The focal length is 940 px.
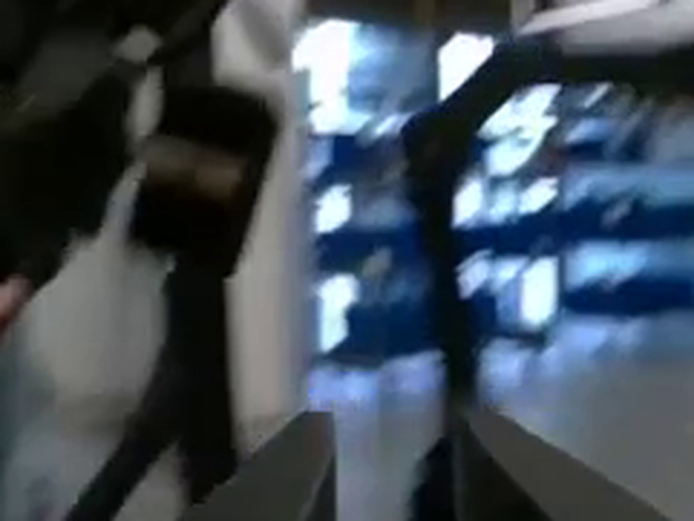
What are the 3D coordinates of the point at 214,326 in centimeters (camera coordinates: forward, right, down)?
(61.6, -8.8, 4.4)

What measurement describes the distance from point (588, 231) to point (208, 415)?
3981 millimetres

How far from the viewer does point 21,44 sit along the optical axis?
0.287 meters

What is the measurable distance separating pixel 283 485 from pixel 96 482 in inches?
21.80

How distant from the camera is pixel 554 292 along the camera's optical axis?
4394 mm

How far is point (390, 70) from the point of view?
15.127 feet

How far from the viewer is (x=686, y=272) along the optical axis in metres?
4.493

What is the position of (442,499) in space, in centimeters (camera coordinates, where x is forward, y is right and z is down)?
(82.9, 8.4, 21.4)

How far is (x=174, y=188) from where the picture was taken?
0.975 feet

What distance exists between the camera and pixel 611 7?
15.697ft

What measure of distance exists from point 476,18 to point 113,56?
4.854m

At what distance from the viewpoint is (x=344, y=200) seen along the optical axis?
4.430m

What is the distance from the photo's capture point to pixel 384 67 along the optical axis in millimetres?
4593

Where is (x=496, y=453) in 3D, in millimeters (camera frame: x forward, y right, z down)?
(91, 15, 19)

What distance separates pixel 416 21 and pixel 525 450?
4.786 metres

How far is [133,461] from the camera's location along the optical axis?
60.2 centimetres
